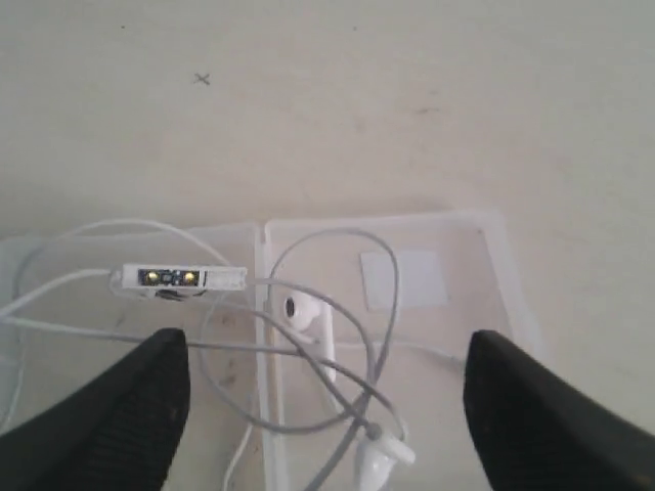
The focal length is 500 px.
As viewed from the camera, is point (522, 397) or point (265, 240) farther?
point (265, 240)

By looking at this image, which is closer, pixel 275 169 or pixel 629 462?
pixel 629 462

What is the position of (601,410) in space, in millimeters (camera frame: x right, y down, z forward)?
(45, 30, 84)

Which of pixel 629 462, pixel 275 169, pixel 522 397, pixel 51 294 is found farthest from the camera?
pixel 275 169

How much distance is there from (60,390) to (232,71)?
0.519ft

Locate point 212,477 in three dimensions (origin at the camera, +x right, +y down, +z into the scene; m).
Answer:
(-0.038, 0.083, 0.168)

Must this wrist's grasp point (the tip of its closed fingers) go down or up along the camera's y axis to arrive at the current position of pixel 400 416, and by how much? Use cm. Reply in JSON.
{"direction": "down", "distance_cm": 3.5}

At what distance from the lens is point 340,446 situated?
173 millimetres

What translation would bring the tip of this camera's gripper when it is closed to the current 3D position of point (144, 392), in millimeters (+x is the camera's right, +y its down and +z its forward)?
(-33, -1, -27)

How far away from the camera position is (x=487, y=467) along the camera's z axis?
10.8 centimetres

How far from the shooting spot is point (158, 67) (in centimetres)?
24.8

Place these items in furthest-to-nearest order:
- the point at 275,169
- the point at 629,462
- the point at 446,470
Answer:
the point at 275,169 → the point at 446,470 → the point at 629,462

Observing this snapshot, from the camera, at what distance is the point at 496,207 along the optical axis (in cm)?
21.7

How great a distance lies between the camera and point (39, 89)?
240 millimetres

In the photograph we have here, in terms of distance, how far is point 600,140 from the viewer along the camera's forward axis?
23.4 centimetres

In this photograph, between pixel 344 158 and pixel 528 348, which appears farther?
pixel 344 158

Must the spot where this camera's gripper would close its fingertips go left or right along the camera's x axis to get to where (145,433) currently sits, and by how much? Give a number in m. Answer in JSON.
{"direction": "left", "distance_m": 0.033}

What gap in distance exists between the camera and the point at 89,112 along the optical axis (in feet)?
0.77

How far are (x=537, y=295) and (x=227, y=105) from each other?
15.9 centimetres

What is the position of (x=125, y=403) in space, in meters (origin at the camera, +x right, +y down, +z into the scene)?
(-0.034, 0.030, 0.085)

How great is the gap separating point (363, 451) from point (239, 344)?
0.06 m

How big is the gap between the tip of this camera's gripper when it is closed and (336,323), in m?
0.07

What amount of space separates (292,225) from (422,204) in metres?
0.06

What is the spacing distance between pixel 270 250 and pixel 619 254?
142 millimetres

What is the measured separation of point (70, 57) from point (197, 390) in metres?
0.18

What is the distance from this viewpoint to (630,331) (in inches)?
7.62

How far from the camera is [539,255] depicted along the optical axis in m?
0.21
